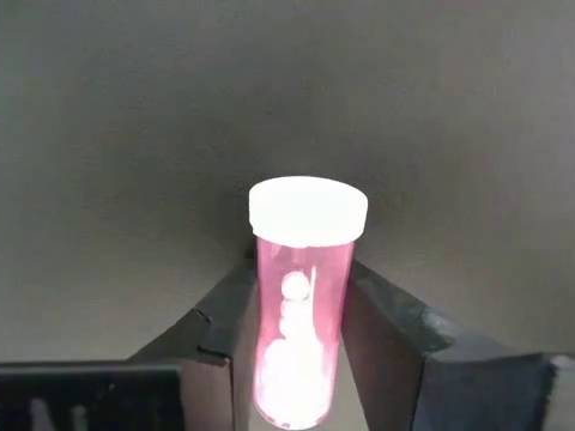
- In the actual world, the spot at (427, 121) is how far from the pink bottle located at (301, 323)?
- 0.061 meters
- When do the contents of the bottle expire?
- I can't tell an expiry date from this photo.
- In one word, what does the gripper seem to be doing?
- Grasping
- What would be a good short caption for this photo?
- Gripper holding a pink pill bottle
